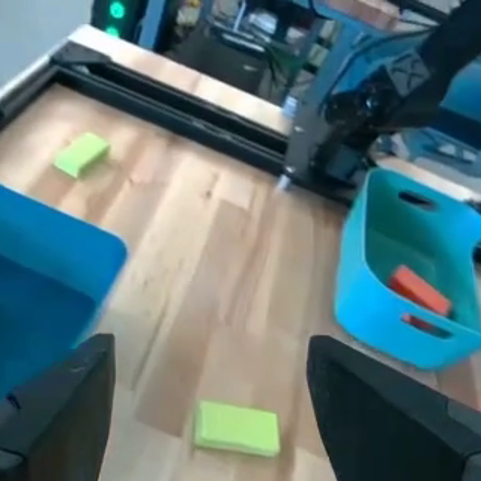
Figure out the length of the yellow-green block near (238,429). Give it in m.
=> 0.063
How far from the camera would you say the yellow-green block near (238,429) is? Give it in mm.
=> 351
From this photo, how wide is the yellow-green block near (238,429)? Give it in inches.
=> 1.2
